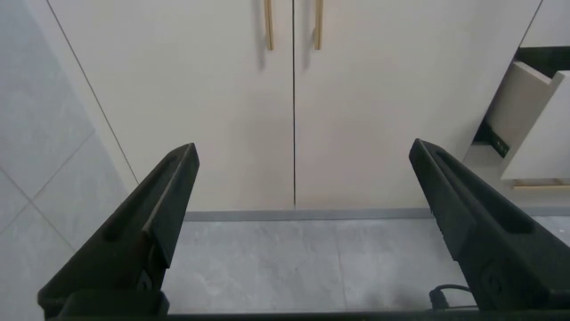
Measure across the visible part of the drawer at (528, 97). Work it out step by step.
True span ≈ 24.9 cm
Edge pixels: (528, 49), (528, 178)
Span in pixels = 178 − 49 = 129 px
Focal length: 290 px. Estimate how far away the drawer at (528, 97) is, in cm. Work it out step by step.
Distance = focal length × true span / span in pixels = 290 × 24.9 / 129 = 56.0 cm
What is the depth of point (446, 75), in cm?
55.2
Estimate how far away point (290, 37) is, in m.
0.50
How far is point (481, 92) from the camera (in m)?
0.58
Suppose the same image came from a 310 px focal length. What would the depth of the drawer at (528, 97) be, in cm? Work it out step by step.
Distance = focal length × true span / span in pixels = 310 × 24.9 / 129 = 59.8 cm
